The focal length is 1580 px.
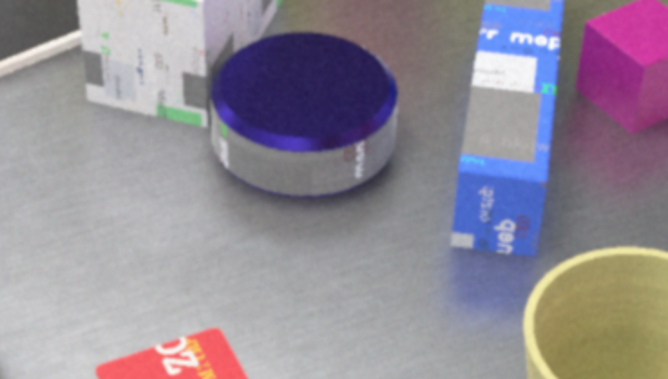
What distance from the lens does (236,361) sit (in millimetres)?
634

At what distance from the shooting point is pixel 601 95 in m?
0.753

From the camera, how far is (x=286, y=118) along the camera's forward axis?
0.693 meters

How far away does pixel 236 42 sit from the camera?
0.754 meters

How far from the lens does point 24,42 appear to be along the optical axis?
2.536 ft

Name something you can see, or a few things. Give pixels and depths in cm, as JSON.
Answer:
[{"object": "block", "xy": [641, 64], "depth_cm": 71.9}, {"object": "cup", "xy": [639, 369], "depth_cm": 59.8}]

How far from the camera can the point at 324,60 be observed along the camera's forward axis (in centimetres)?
72.4
